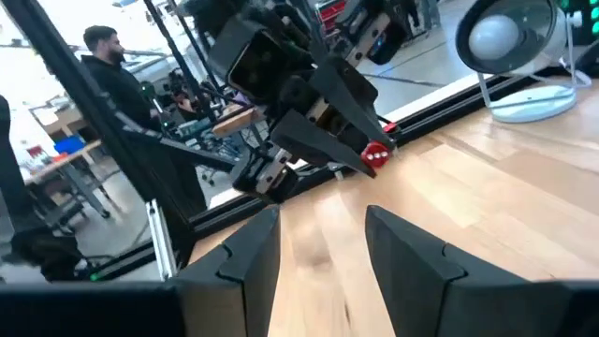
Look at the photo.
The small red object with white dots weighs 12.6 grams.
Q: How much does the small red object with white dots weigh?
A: It weighs 12.6 grams.
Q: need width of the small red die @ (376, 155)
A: 0.6 in.
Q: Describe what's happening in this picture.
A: A black robot arm holds its gripper at a small red object with white dots on a wooden table, with a lamp nearby and a bearded person in dark clothes in the background.
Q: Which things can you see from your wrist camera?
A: I can see a wooden tabletop, another robot arm, a small red object with white dots, a lamp, a person in dark clothes and my own gripper fingers.
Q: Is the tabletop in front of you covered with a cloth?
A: No, it's bare wood.
